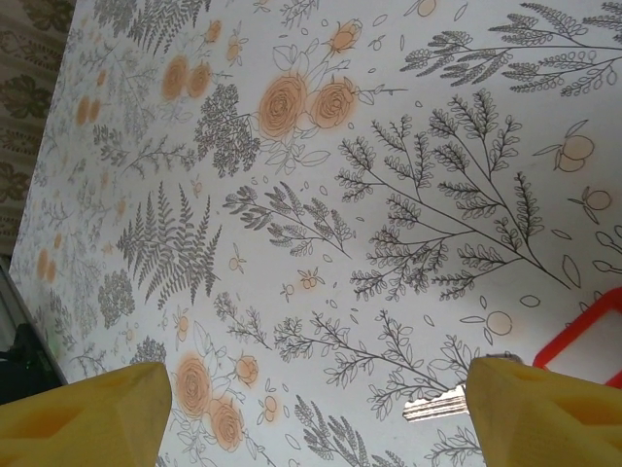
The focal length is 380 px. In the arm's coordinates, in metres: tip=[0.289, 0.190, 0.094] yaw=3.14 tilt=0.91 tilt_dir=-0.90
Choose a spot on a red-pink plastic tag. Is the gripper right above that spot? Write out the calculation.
Red-pink plastic tag: pixel (575, 330)
Where the gripper would land: (441, 352)
Offset right in the image ≈ 0.048 m
Offset up in the image ≈ 0.009 m
Image right, in the arm's axes = (cos(yaw), sin(yaw)) = (cos(3.14), sin(3.14)) = (-1.000, 0.002)
Image up, in the arm's axes = (-sin(yaw), cos(yaw)) = (-0.002, -1.000)
Move = offset right × image right + offset up × image up = 0.048 × (-1.000, 0.002) + 0.009 × (-0.002, -1.000) = (-0.048, -0.009) m
Target = tip + move = (0.289, 0.190) + (-0.048, -0.009) = (0.241, 0.181) m
Distance to move = √((-0.048)² + (-0.009)²) = 0.049 m
Lined up (within 0.02 m)? 0.049 ≥ 0.02, so no
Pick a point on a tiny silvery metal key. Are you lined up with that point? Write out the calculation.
Tiny silvery metal key: pixel (434, 403)
Where the gripper would land: (441, 352)
Offset right in the image ≈ -0.005 m
Offset up in the image ≈ -0.020 m
Image right, in the arm's axes = (cos(yaw), sin(yaw)) = (cos(3.14), sin(3.14)) = (-1.000, 0.002)
Image up, in the arm's axes = (-sin(yaw), cos(yaw)) = (-0.002, -1.000)
Move = offset right × image right + offset up × image up = -0.005 × (-1.000, 0.002) + (-0.020) × (-0.002, -1.000) = (0.005, 0.020) m
Target = tip + move = (0.289, 0.190) + (0.005, 0.020) = (0.294, 0.210) m
Distance to move = √(0.005² + 0.020²) = 0.021 m
Lined up (within 0.02 m)? 0.021 ≥ 0.02, so no
